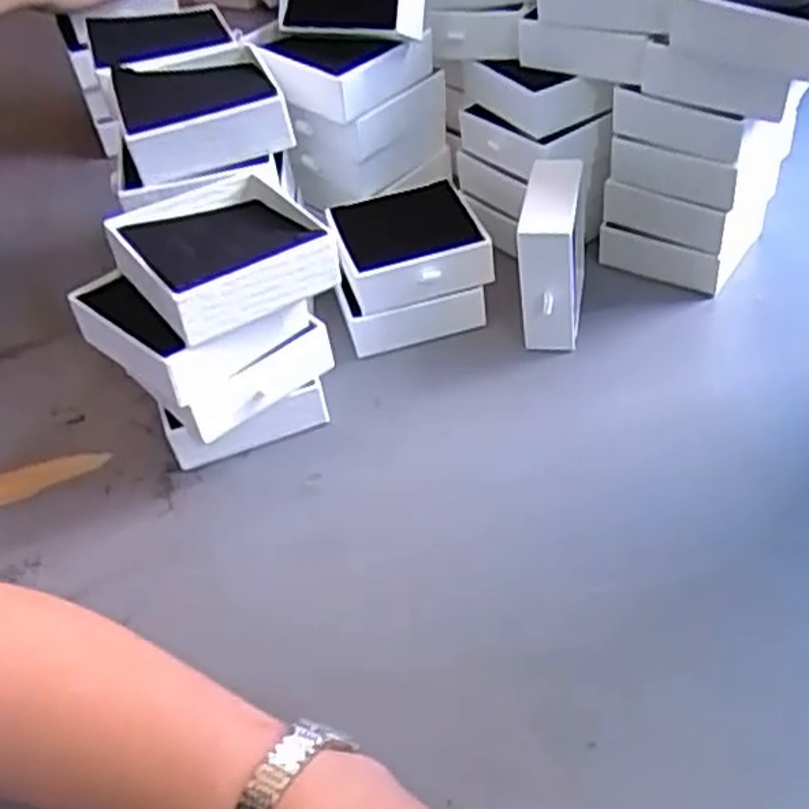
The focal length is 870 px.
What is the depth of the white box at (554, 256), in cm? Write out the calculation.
Opposite edges: (547, 158), (550, 352)
Actual size ≈ 12.4 cm
Apparent size = √((550 − 547)² + (352 − 158)²) = 194 px
Depth = focal length × actual size / apparent size = 870 × 12.4 / 194 = 55.6 cm
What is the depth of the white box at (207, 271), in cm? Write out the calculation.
Opposite edges: (139, 291), (316, 217)
Actual size ≈ 10.0 cm
Apparent size = √((316 − 139)² + (291 − 217)²) = 192 px
Depth = focal length × actual size / apparent size = 870 × 10.0 / 192 = 45.3 cm
